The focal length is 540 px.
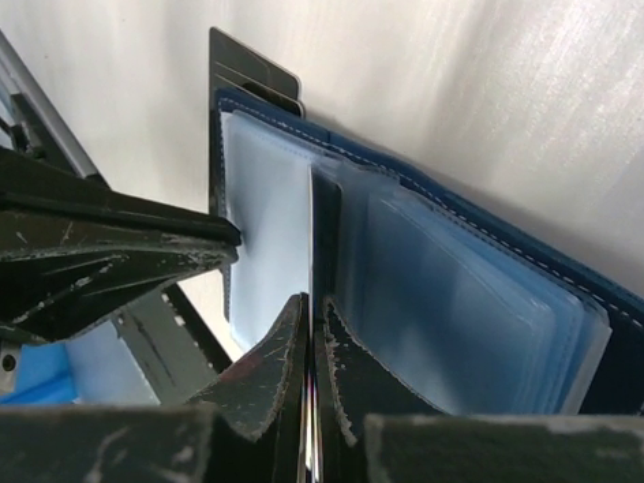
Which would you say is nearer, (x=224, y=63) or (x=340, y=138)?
(x=340, y=138)

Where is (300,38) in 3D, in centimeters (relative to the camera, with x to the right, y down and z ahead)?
(-0.6, -5.8, 15.3)

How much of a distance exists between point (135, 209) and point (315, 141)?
0.065 metres

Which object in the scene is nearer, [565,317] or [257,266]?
[565,317]

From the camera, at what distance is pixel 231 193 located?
7.60 inches

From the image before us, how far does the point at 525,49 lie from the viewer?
10.2 cm

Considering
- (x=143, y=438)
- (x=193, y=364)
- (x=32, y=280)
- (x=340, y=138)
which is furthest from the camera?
(x=193, y=364)

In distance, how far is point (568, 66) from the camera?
9.7cm

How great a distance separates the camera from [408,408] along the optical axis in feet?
0.245

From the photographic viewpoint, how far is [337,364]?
0.094m

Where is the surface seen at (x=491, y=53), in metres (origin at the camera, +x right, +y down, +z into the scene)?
(0.035, -0.038, 0.108)

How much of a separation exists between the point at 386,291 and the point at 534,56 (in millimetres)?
65

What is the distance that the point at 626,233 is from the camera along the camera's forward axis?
98 mm

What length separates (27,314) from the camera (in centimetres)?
18.3

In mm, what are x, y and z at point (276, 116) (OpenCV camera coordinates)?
(-14, -38, 164)

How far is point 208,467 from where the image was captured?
0.104 ft

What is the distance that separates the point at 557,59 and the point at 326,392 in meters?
0.073

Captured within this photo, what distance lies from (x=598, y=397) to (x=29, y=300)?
0.573 ft

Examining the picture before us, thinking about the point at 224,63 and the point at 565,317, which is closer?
the point at 565,317

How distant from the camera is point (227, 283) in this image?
0.749 feet

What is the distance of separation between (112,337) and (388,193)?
396 millimetres

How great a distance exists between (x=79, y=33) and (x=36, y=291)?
184 millimetres

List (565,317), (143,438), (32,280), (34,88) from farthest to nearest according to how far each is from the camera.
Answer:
1. (34,88)
2. (32,280)
3. (565,317)
4. (143,438)
